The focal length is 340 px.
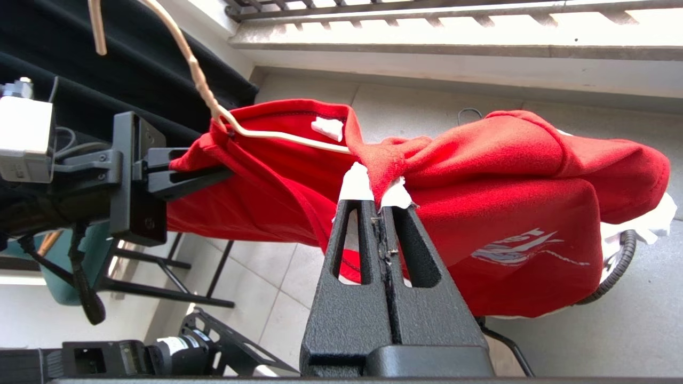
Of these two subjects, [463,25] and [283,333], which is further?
[283,333]

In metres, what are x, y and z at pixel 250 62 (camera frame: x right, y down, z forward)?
(-0.438, -0.607, 1.607)

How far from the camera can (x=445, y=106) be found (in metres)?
1.122

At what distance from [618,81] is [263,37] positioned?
1146 millimetres

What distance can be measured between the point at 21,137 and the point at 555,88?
102.3 cm

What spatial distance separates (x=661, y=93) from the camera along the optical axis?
740mm

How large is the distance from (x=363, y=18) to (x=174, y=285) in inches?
54.44

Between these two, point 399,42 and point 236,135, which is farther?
point 399,42

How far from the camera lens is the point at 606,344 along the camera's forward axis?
751 millimetres

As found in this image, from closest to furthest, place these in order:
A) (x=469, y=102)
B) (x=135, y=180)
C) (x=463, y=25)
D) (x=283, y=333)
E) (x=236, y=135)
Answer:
(x=236, y=135)
(x=135, y=180)
(x=463, y=25)
(x=469, y=102)
(x=283, y=333)

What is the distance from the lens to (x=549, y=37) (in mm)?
714

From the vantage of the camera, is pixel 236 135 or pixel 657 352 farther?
pixel 657 352

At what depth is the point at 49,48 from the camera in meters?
0.615

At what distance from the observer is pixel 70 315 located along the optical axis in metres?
1.335

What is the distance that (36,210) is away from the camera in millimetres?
266

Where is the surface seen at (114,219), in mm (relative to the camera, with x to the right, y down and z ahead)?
(-174, 22, 258)

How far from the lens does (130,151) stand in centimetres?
28.0

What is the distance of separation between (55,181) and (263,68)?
4.973 feet

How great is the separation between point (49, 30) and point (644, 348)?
1.328 metres

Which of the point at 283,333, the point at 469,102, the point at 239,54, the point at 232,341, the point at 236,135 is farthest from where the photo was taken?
the point at 239,54

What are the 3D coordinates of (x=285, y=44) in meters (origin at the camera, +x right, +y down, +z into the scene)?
(-0.209, -0.531, 1.236)

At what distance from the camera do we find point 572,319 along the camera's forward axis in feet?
2.614

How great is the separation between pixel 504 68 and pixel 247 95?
0.654 meters
